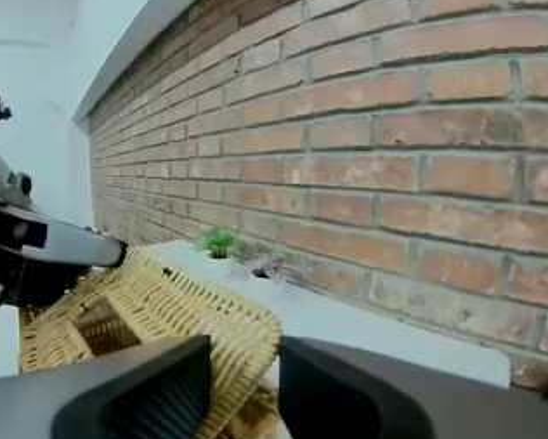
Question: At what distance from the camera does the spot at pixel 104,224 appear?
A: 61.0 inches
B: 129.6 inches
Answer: A

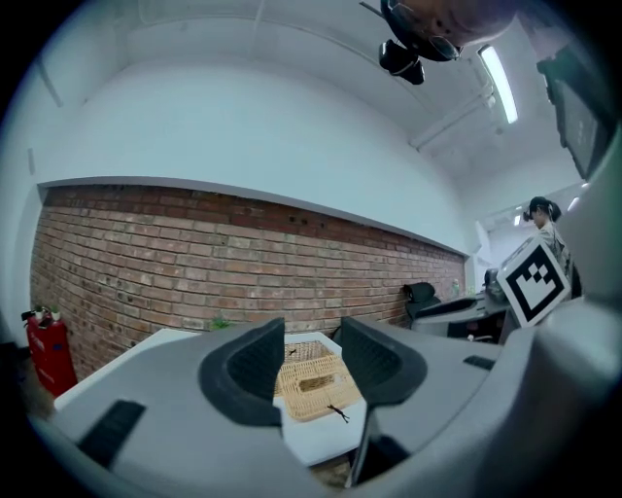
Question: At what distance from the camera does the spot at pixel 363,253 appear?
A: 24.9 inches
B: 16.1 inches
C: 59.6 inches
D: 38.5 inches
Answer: D

